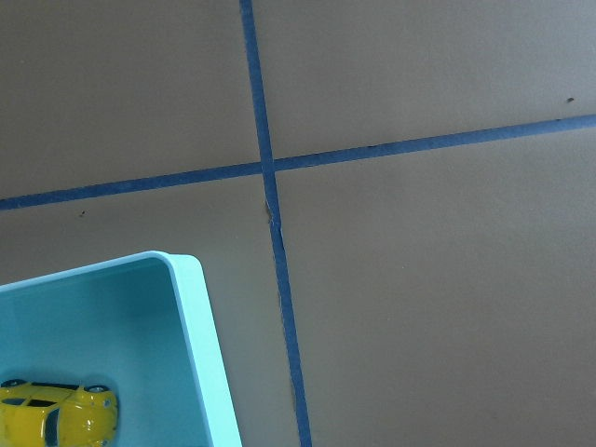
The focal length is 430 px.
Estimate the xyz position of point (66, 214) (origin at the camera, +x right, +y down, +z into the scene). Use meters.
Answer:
(-0.199, -0.006, 0.369)

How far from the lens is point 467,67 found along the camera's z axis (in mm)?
371

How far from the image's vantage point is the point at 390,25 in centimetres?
37.0

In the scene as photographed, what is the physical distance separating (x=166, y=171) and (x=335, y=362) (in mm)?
220

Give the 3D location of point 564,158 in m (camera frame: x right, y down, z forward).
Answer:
(0.231, -0.055, 0.372)

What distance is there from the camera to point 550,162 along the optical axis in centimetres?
37.2

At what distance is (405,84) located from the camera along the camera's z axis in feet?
1.217

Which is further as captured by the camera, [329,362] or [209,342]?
[329,362]

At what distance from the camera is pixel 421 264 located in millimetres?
372

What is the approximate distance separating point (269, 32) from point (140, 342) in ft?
0.942

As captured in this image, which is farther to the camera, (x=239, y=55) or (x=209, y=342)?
(x=239, y=55)

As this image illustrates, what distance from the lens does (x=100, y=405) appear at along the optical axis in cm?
35.4

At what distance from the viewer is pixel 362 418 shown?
372 mm

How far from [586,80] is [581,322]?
0.691 ft

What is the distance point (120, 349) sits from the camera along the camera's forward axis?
363 mm

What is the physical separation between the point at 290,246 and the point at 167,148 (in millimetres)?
135

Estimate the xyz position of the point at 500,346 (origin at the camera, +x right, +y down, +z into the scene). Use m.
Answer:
(0.175, 0.108, 0.372)

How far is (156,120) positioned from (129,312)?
165 mm

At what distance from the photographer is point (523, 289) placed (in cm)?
37.2

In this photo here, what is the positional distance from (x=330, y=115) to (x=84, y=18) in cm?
22.8

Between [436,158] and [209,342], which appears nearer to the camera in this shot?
[209,342]
